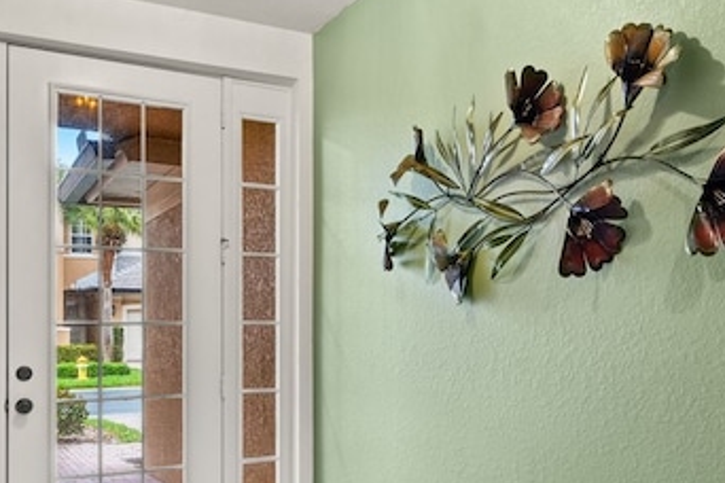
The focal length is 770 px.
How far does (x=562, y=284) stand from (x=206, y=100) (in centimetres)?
199

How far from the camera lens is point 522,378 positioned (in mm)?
2148

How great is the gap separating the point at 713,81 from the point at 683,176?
20 centimetres

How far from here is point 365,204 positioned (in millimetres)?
3087

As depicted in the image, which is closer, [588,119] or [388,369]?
[588,119]

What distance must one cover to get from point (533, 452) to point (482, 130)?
0.98 metres

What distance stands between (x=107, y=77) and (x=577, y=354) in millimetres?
2286

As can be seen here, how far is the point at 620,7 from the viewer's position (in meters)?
1.92

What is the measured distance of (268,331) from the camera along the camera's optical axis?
3471mm

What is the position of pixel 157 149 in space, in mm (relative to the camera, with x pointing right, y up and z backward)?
(-856, 378, -3347)

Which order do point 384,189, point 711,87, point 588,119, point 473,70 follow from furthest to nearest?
point 384,189, point 473,70, point 588,119, point 711,87

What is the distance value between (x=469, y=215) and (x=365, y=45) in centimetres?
102

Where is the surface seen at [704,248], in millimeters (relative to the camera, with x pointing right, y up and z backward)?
(719, -16, -1592)

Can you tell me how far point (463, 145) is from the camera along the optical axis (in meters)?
2.48

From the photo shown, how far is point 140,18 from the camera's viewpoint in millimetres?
3279

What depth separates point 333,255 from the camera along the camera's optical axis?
10.9ft

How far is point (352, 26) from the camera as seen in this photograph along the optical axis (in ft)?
10.6

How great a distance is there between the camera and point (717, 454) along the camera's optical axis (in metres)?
1.56

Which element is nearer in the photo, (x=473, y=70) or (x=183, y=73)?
(x=473, y=70)

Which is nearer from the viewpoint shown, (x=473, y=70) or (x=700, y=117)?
(x=700, y=117)

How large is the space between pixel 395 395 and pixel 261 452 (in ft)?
3.02

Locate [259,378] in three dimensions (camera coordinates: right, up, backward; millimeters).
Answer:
(-459, -617, -3436)

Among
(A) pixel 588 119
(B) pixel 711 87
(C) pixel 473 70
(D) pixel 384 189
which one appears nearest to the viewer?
(B) pixel 711 87
